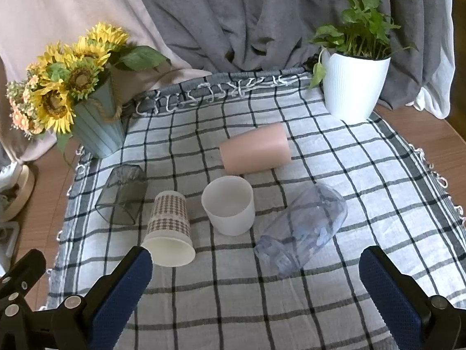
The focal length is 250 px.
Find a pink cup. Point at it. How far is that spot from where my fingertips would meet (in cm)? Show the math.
Where the fingertips would meet: pixel (255, 244), depth ≈ 12.9 cm
Pink cup: pixel (255, 148), depth ≈ 40.3 cm
Ahead = object depth - fingertip depth = 40.3 - 12.9 = 27.4 cm
Right of the fingertips ≈ 0.1 cm
Down from the fingertips ≈ -7.8 cm
Distance = √(ahead² + right² + down²) = √(27.4² + 0.1² + (-7.8)²) = 28.5 cm
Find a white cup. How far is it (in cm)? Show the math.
Position in the image: (228, 205)
Edges: (217, 178), (245, 232)
Span in the image = √((245 - 217)² + (232 - 178)²) = 61 px
Actual span ≈ 8.5 cm
Depth = focal length × actual span / span in the image = 250 × 8.5 / 61 = 34.8 cm
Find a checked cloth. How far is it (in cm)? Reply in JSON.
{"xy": [251, 324], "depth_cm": 27.8}
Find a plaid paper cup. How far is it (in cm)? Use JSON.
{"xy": [169, 228], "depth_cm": 30.8}
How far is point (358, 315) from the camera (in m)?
0.268
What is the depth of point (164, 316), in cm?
28.7
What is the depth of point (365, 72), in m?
0.406
